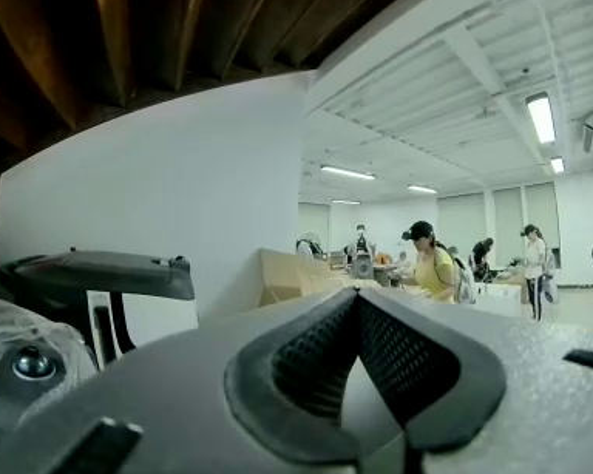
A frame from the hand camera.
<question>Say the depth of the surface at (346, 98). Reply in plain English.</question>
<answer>Its depth is about 1.99 metres.</answer>
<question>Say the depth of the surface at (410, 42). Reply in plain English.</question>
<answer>Its depth is about 0.90 metres.</answer>
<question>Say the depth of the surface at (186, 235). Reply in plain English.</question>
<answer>Its depth is about 1.28 metres.</answer>
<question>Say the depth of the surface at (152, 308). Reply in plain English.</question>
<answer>Its depth is about 0.75 metres.</answer>
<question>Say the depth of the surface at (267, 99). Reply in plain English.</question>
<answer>Its depth is about 1.40 metres.</answer>
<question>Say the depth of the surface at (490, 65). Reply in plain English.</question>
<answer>Its depth is about 1.05 metres.</answer>
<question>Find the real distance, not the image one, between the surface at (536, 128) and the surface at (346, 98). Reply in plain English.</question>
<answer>About 1.98 metres, straight-line.</answer>
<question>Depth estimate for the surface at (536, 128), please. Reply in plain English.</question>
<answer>It's 1.31 metres away.</answer>
